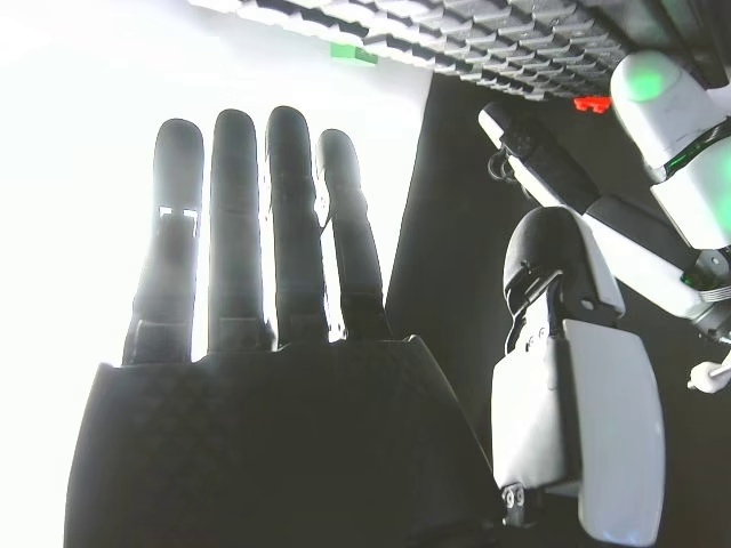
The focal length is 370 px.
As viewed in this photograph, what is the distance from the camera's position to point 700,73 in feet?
0.63

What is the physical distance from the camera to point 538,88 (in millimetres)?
255

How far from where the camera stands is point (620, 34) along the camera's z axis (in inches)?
5.52

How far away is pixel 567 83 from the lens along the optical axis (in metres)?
0.23

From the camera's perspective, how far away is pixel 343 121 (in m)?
0.42
